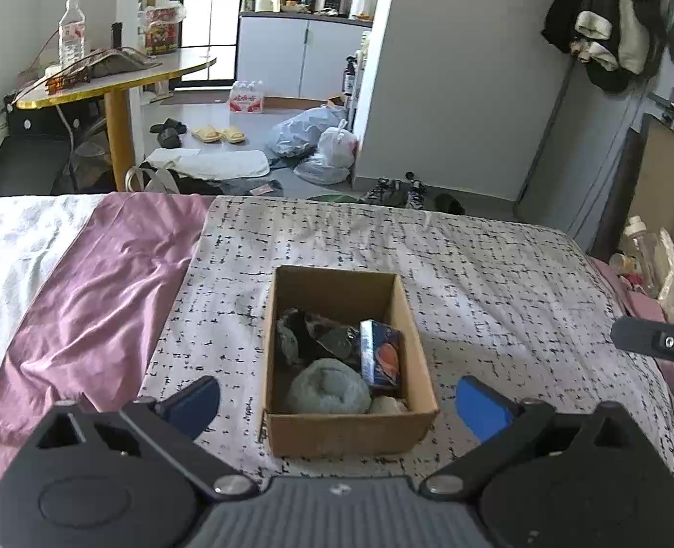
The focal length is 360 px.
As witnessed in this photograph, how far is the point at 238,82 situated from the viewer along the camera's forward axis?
7.475 feet

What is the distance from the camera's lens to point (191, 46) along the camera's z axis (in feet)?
8.145

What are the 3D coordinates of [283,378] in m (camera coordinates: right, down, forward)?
(-0.059, 0.114, 0.384)

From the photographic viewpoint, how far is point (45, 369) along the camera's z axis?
35.7 centimetres

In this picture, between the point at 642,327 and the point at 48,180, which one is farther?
the point at 48,180

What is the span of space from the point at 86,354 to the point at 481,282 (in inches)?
25.40

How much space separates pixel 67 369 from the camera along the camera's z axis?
1.181 feet

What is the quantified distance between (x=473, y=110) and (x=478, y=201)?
1.611 feet

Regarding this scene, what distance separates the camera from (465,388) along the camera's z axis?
0.124m

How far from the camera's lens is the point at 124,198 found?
2.123ft

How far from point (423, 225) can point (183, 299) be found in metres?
0.481

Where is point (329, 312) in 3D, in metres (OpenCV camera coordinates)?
(-0.010, 0.051, 0.472)

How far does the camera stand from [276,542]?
0.143ft

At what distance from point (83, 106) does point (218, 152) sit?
849mm

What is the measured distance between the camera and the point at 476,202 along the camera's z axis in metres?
1.764

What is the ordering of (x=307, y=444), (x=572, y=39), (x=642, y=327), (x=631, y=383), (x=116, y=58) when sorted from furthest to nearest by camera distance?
(x=572, y=39) → (x=116, y=58) → (x=631, y=383) → (x=307, y=444) → (x=642, y=327)

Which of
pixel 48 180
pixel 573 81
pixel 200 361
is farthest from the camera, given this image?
pixel 573 81

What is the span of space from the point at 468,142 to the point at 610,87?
0.761 m

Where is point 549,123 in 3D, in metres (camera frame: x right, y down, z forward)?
(1.062, -0.771, 1.484)

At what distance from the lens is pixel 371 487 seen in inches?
2.29

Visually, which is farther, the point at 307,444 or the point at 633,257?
the point at 633,257

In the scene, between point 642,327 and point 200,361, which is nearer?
point 642,327

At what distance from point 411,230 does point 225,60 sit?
9.180 feet
